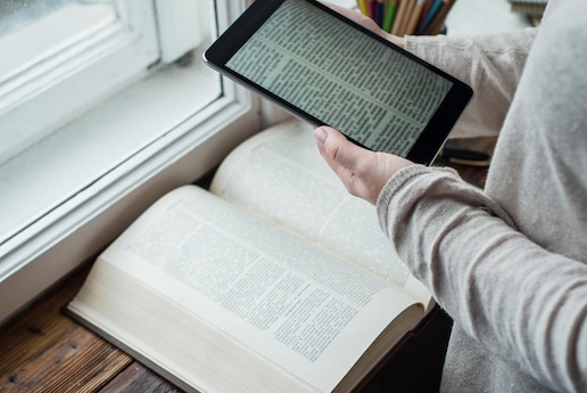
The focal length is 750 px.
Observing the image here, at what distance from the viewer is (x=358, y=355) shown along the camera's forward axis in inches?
28.1

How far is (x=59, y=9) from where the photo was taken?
34.5 inches

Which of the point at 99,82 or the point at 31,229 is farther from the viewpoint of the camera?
the point at 99,82

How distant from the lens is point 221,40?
2.32 feet

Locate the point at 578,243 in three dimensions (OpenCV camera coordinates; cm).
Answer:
(21, 3, 55)

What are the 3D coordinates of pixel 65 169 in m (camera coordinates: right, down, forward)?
(-0.28, -0.03, 0.91)

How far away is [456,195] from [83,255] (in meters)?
0.46

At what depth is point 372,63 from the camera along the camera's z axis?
74cm

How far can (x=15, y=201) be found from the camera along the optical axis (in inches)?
34.0

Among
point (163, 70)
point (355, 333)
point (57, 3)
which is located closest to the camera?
point (355, 333)

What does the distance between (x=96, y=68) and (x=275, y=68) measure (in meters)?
0.33

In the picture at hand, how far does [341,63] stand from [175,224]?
0.88 ft

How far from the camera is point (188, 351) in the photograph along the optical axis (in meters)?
0.75

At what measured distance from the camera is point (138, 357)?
775 mm

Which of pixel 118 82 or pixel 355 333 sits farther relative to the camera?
pixel 118 82

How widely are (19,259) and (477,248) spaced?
1.59 ft

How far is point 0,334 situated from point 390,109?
0.48 m

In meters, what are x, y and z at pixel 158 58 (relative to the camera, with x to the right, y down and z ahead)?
(-0.19, -0.19, 1.04)

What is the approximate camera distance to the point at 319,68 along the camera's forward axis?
2.40 ft

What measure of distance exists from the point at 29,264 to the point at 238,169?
0.90ft

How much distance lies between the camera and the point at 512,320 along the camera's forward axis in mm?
536

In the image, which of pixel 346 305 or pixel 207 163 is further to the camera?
pixel 207 163

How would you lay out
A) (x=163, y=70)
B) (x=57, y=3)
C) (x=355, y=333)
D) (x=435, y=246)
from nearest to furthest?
(x=435, y=246)
(x=355, y=333)
(x=57, y=3)
(x=163, y=70)
